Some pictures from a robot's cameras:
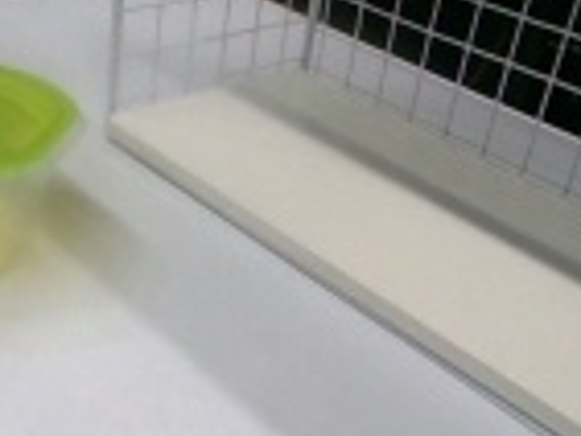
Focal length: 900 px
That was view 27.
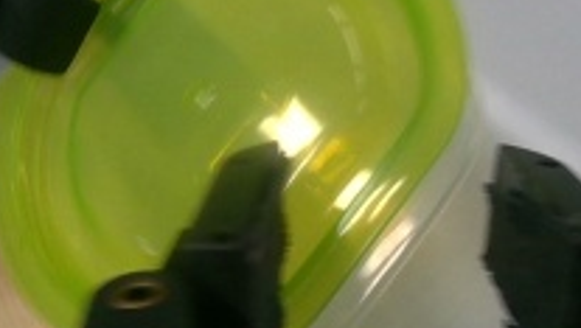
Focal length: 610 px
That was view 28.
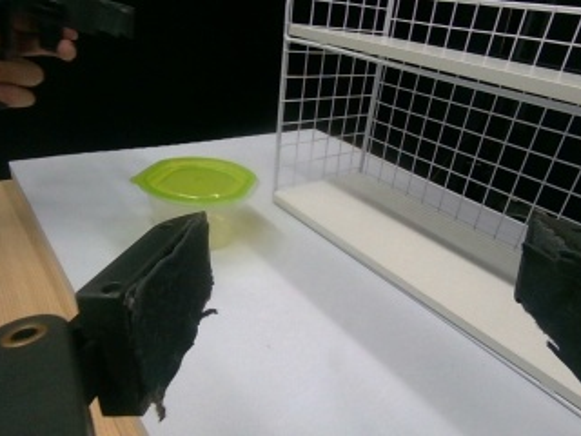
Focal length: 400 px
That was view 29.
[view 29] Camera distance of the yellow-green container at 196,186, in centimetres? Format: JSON {"estimate_cm": 37.1}
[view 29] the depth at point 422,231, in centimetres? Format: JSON {"estimate_cm": 42.8}
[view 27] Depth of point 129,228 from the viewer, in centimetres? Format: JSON {"estimate_cm": 40.6}
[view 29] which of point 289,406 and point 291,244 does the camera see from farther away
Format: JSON {"estimate": "point 291,244"}
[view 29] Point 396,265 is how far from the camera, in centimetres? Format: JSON {"estimate_cm": 36.7}
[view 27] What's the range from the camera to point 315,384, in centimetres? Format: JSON {"estimate_cm": 33.6}
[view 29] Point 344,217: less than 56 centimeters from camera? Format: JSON {"estimate": true}
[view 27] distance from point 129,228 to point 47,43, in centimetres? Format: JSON {"estimate_cm": 23.4}
